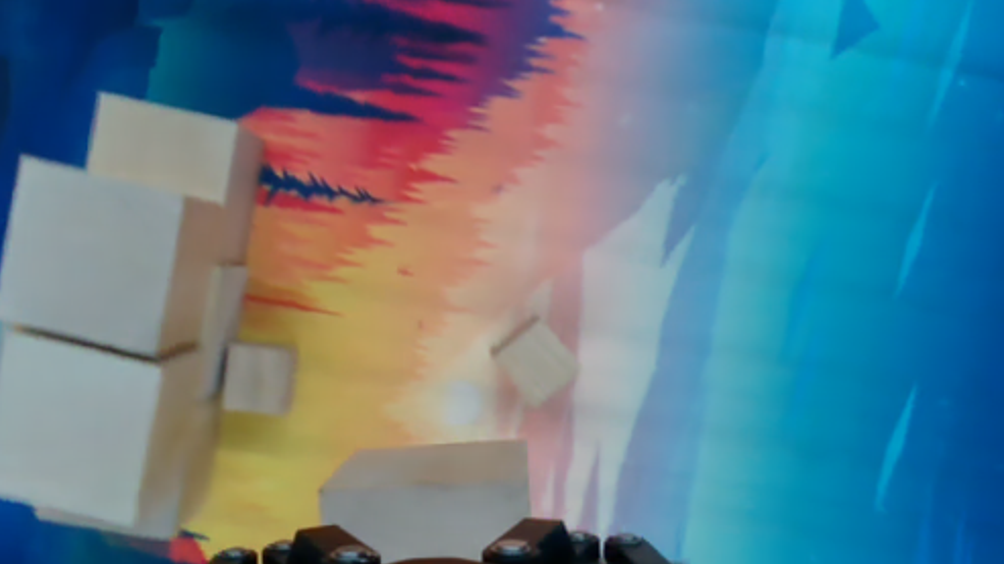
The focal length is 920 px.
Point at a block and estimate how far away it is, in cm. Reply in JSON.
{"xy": [110, 257], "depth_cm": 33.4}
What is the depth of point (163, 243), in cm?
33.4
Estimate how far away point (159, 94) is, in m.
0.449
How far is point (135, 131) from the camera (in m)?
0.391
